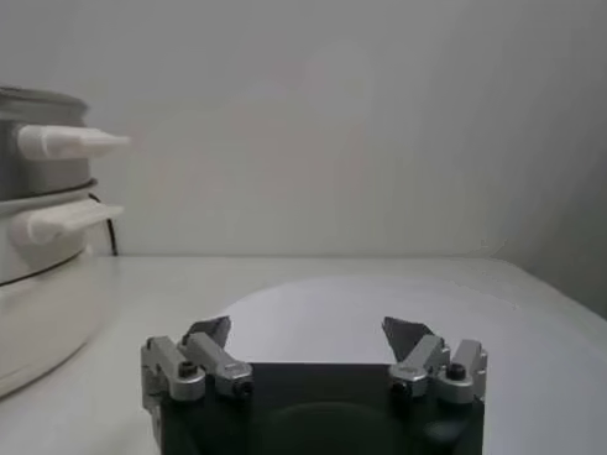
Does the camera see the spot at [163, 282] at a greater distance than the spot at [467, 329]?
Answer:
yes
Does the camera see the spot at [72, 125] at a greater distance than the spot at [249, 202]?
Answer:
no
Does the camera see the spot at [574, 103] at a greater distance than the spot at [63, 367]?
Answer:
yes
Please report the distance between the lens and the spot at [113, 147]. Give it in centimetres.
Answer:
roughly 34.3 centimetres
